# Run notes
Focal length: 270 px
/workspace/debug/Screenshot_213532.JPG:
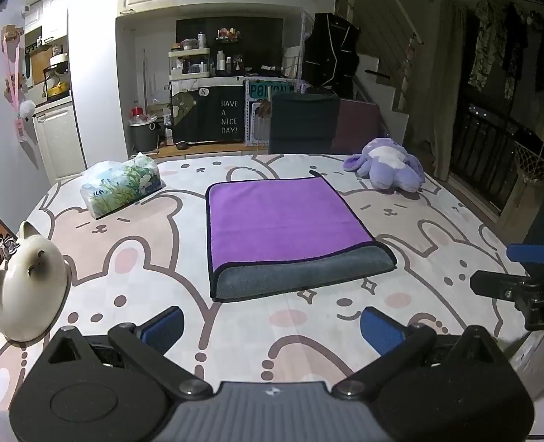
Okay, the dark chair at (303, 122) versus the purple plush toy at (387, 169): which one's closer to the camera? purple plush toy
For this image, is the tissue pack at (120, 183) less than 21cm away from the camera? no
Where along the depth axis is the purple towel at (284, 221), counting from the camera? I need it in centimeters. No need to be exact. 50
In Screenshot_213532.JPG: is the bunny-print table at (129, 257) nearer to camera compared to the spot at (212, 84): yes
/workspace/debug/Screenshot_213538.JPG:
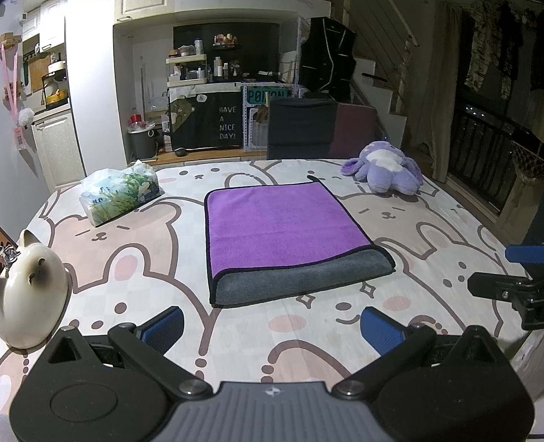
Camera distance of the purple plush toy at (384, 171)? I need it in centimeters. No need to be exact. 63
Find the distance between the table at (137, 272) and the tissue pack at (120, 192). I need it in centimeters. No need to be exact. 21
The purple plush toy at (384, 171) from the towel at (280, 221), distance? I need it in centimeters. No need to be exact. 32
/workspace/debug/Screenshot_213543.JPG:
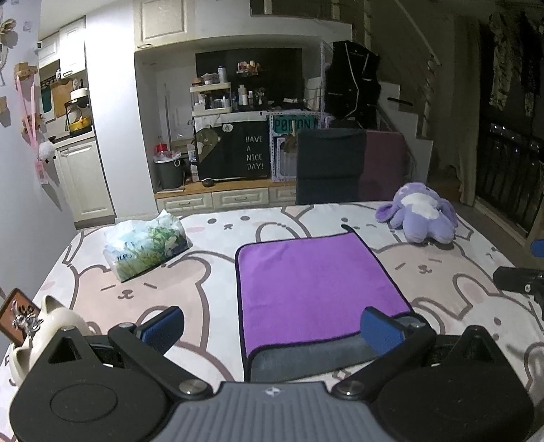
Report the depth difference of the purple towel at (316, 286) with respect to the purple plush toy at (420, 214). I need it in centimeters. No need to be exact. -12
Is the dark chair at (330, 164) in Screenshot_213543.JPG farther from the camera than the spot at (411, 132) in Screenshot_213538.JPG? no
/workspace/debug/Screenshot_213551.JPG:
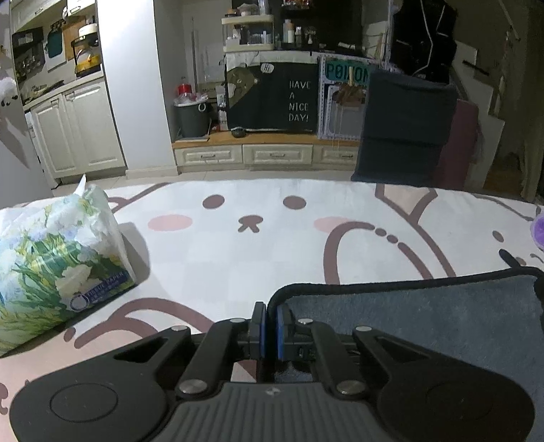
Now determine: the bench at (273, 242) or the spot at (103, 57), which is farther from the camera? spot at (103, 57)
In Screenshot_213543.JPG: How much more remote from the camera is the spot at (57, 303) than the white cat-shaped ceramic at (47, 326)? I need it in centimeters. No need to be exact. 5
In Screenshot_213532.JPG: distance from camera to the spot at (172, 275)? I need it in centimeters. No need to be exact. 38
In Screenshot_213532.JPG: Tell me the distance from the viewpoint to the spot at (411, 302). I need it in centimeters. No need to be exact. 36
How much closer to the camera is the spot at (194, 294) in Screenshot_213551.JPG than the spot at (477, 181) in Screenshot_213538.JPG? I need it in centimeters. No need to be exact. 213
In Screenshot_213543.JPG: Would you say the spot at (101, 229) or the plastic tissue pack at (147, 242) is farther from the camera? spot at (101, 229)
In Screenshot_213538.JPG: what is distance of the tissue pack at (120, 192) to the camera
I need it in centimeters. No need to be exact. 50
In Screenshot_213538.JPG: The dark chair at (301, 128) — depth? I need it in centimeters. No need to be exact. 135
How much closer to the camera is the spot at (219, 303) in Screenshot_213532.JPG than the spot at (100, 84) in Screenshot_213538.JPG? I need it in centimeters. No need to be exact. 124
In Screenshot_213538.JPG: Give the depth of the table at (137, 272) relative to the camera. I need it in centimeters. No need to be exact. 39
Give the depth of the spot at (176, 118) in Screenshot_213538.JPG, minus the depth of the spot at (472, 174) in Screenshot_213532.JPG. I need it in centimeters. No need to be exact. -35
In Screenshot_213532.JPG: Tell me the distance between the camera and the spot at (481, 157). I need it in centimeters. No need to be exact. 222
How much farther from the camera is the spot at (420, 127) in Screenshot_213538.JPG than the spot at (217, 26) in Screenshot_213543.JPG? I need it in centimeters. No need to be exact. 124
